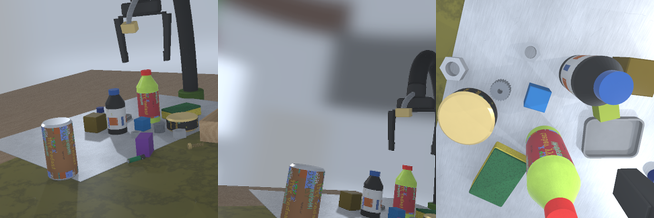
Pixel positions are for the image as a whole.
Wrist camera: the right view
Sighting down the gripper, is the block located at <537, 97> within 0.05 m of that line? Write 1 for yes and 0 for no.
1
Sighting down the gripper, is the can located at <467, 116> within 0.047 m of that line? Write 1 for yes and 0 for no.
0
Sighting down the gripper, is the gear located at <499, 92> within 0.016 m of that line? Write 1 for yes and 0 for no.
0
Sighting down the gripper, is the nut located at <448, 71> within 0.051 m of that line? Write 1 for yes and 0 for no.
0
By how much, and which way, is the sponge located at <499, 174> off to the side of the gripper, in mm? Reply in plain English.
The side-to-side move that centers the gripper on the sponge located at <499, 174> is 37 mm to the left.
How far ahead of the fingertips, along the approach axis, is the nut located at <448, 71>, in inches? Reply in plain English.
Counting only the direction the gripper points, the nut located at <448, 71> is ahead of the jaw tips by 7.2 in.
